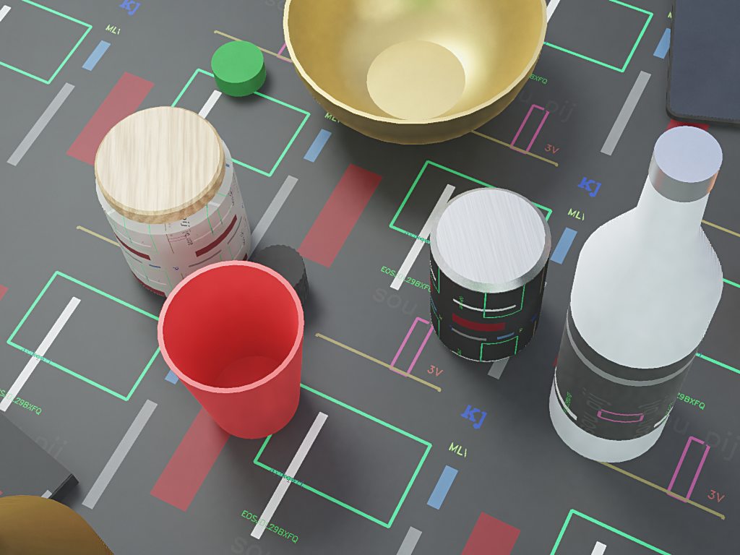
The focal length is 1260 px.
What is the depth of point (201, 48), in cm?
98.2
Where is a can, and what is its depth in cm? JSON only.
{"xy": [488, 273], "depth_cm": 75.2}
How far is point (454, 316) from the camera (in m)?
0.80
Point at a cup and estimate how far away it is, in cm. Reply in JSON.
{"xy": [236, 345], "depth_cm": 83.6}
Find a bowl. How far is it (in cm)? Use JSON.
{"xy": [414, 61], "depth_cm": 96.1}
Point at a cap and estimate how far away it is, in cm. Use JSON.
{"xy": [238, 68], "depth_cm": 94.8}
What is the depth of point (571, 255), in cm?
88.0
